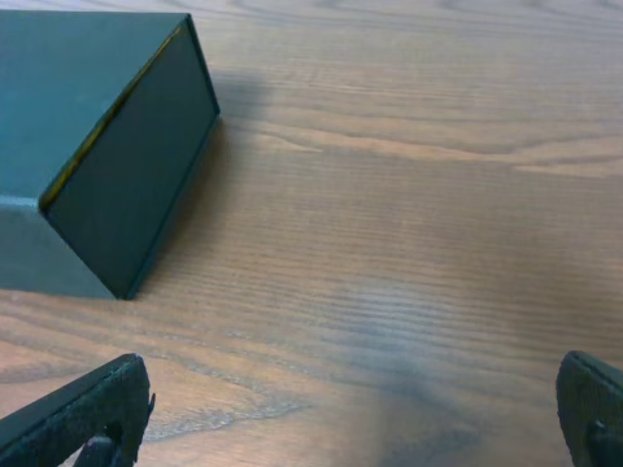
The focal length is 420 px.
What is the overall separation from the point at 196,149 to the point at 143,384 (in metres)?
0.241

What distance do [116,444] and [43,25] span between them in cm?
30.0

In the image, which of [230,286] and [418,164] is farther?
[418,164]

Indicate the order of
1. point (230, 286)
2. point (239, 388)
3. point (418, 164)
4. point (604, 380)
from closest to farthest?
point (604, 380), point (239, 388), point (230, 286), point (418, 164)

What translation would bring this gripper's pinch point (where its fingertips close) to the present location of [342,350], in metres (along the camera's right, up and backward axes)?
(0.009, -0.027, -0.125)

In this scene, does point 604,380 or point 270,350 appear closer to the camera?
point 604,380

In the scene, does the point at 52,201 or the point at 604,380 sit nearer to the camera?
the point at 604,380

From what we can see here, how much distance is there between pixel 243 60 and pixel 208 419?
32.3 cm

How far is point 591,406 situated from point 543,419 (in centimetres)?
13.7

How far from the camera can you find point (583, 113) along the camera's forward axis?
1.035 feet

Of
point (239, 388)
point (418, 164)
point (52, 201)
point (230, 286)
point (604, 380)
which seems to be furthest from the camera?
point (418, 164)

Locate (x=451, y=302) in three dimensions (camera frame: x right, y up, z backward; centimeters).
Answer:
(7.8, -3.9, -23.0)

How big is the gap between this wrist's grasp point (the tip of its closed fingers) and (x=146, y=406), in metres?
0.047

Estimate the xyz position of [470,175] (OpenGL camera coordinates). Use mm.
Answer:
(112, 41, -287)

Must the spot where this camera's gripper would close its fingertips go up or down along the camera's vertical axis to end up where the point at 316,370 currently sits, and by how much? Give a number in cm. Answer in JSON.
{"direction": "down", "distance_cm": 3.5}

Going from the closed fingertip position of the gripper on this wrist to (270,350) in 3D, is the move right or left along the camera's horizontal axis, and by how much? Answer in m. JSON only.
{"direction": "left", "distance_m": 0.029}

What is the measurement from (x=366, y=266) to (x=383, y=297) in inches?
0.90

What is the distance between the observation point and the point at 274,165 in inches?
12.24

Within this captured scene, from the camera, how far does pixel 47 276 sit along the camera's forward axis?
233 mm

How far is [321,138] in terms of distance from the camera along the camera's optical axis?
0.325m

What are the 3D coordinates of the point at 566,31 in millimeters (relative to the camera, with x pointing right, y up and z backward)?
(251, 199, -391)

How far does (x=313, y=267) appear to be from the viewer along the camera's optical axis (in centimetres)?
25.3

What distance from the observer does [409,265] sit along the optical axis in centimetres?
24.7

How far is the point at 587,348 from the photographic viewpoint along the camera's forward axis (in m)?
0.206

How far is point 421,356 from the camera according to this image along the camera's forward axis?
8.41 inches

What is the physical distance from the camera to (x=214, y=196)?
0.298 metres

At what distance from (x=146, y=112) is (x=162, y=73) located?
1.22 inches
